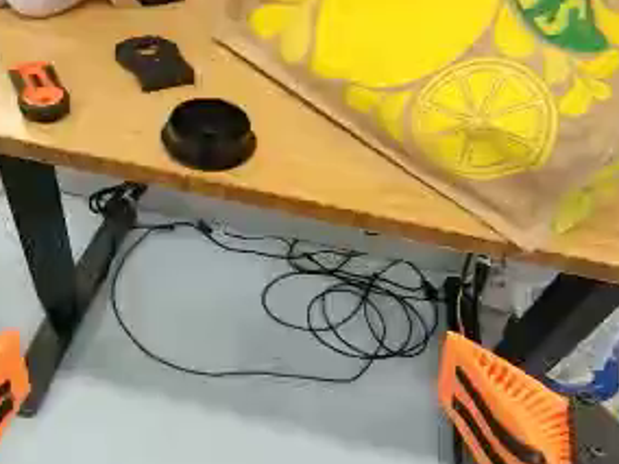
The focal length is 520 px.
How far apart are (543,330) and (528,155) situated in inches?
20.00

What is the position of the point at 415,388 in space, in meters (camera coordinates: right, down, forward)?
(0.218, 0.332, 1.139)

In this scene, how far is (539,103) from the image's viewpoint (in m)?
0.428

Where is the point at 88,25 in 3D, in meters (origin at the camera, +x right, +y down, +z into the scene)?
(-0.266, -0.250, 0.599)

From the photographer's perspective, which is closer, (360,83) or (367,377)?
(360,83)

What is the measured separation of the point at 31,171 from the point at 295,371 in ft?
2.182

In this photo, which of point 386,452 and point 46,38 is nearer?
point 46,38

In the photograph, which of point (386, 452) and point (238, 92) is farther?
point (386, 452)

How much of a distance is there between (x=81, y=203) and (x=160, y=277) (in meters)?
0.327

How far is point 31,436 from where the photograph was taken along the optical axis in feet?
2.917

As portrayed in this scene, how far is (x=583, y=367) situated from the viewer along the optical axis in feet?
3.558

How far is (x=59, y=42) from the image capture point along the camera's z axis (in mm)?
561

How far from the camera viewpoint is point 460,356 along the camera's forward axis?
17.7 cm

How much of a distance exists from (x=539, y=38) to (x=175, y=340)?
2.934ft

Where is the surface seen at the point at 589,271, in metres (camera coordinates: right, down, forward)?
(0.236, 0.034, 0.485)

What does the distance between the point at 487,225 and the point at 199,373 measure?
0.749 metres

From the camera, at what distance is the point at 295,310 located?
1213 millimetres

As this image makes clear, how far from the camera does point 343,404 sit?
107.8cm

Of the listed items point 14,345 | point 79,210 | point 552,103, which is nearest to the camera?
point 14,345

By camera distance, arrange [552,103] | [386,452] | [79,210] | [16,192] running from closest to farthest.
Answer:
1. [552,103]
2. [16,192]
3. [386,452]
4. [79,210]

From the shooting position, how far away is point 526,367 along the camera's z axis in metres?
0.906

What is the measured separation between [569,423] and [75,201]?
1364 millimetres

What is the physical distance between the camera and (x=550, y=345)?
0.875m
